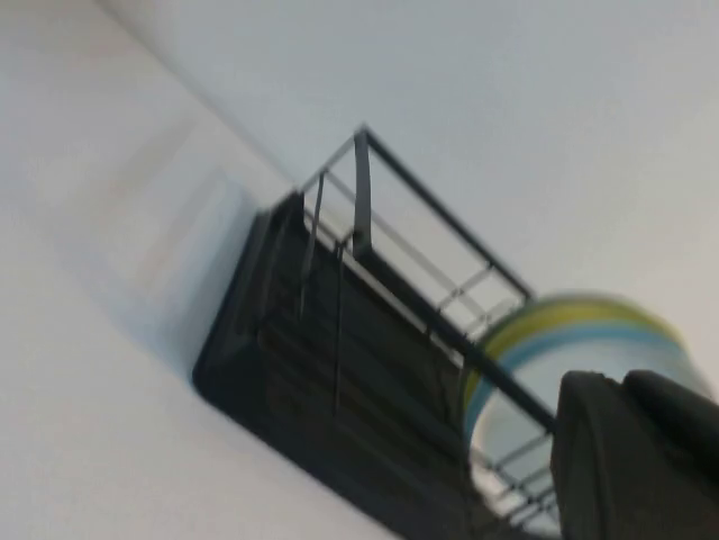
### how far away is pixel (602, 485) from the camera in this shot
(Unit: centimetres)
Around 7.7 cm

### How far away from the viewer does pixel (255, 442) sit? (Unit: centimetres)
Around 38.4 cm

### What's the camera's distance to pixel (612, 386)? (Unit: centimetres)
Around 10.7 cm

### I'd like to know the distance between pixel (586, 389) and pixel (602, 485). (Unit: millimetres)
Around 29 mm

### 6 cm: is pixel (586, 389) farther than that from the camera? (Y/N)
Y

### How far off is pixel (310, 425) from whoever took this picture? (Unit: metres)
Around 0.390 m

